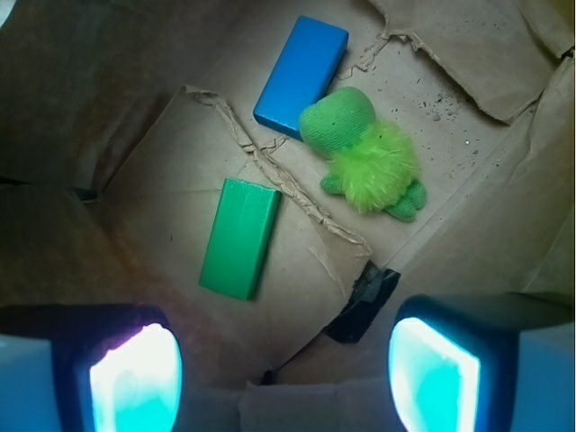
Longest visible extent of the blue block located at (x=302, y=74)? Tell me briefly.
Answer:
Looks like 66 mm.
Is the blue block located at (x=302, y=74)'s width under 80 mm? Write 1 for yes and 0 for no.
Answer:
1
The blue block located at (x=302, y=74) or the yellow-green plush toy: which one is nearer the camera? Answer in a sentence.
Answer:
The closer one is the yellow-green plush toy.
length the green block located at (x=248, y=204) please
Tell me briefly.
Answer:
Roughly 66 mm at its longest.
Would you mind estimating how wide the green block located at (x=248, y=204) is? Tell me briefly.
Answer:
roughly 33 mm
